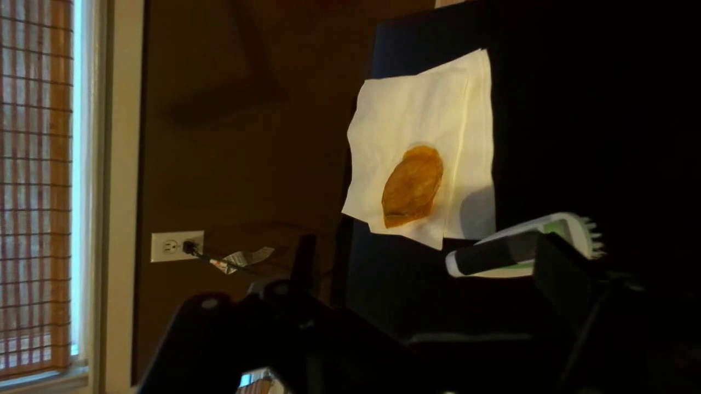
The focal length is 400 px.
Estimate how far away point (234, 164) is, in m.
0.993
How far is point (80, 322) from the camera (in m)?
0.897
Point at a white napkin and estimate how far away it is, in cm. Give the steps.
Location: (417, 110)
Edge pixels: (415, 75), (418, 241)
Size in pixels = √((418 - 415)² + (241 - 75)²) = 166 px
Actual size ≈ 17.2 cm
Distance from the camera = focal length × actual size / size in pixels = 400 × 17.2 / 166 = 41.4 cm
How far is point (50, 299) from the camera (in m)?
0.872
